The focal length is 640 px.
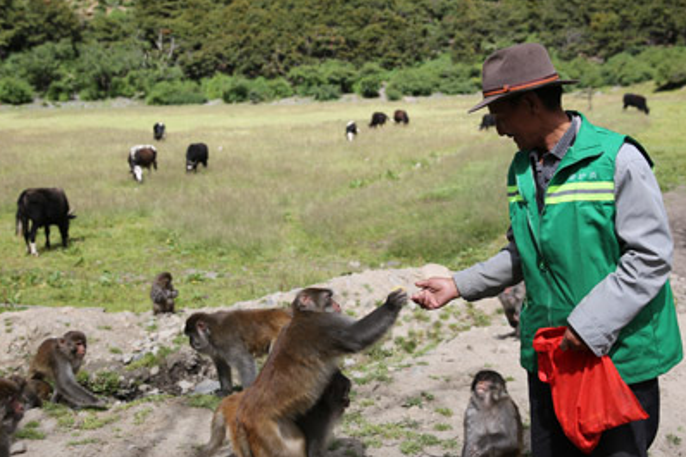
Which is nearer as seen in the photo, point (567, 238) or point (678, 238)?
point (567, 238)

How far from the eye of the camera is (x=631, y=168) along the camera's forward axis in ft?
9.39

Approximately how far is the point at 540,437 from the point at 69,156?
27.9 metres

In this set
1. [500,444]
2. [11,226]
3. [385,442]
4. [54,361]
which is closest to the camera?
[500,444]

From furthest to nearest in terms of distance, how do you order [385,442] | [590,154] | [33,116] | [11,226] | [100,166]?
[33,116]
[100,166]
[11,226]
[385,442]
[590,154]

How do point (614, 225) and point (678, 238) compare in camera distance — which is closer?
point (614, 225)

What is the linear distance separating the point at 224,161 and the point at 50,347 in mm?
20123

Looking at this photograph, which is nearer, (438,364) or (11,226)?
(438,364)

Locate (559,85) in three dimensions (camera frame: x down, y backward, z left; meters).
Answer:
(-0.70, -3.10, -1.05)

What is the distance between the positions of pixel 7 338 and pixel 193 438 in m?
4.39

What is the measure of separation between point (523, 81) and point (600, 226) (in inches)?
29.7

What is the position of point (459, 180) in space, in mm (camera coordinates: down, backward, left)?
(-1543, -20426, -3697)

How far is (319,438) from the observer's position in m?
4.88

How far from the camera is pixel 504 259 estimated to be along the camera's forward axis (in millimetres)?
3760

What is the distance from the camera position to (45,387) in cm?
723

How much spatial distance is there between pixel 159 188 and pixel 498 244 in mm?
11799

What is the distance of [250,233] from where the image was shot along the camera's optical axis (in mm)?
15499

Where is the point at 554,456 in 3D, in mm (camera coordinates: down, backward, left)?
(1191, -3440, -1109)

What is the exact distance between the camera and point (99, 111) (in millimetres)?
58607

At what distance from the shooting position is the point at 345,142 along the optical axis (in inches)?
1248

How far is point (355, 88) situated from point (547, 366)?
7447 centimetres

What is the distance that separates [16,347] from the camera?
345 inches

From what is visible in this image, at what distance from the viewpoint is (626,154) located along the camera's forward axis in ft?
9.50
